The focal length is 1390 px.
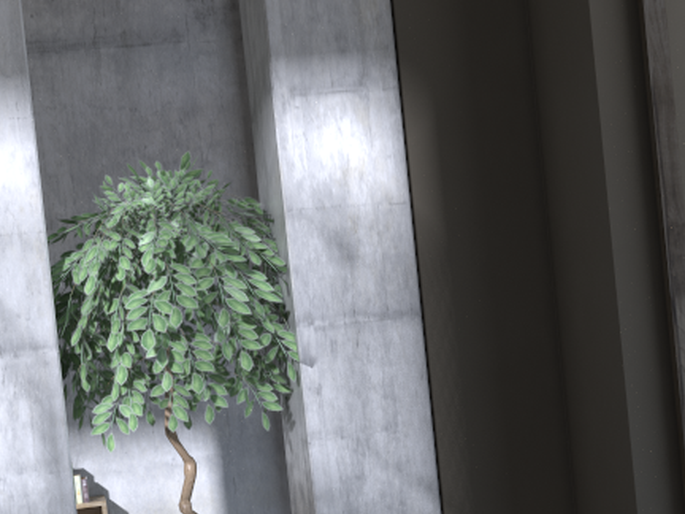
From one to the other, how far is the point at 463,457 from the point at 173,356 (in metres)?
0.99

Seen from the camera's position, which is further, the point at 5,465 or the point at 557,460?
the point at 557,460

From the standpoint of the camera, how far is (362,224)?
442 centimetres

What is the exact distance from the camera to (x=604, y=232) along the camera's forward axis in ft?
13.4

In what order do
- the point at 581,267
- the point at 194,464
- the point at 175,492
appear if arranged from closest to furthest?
the point at 581,267
the point at 194,464
the point at 175,492

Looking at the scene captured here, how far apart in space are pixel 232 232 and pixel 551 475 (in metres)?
1.31

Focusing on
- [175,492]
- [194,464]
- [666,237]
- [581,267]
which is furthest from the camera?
[175,492]

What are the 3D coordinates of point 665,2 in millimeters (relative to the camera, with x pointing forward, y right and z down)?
(4059, 918, -719)

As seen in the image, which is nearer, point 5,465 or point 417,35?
point 5,465

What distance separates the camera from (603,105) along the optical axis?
407 centimetres

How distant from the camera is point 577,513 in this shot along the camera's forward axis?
4.47 m

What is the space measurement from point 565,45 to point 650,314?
86 centimetres

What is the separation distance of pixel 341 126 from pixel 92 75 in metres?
3.57

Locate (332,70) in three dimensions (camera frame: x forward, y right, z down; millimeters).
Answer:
(4439, -34, -581)

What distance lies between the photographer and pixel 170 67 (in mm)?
7769

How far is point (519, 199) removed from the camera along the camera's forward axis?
14.9ft

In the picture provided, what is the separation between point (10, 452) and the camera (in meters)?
4.16

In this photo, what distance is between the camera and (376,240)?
4428 mm

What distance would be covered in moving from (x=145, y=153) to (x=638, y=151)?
4.12 meters

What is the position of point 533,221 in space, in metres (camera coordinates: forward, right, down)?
(4.53, 0.62, -0.11)

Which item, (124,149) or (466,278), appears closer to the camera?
(466,278)

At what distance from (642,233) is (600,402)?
0.53m

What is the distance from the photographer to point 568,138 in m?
4.31
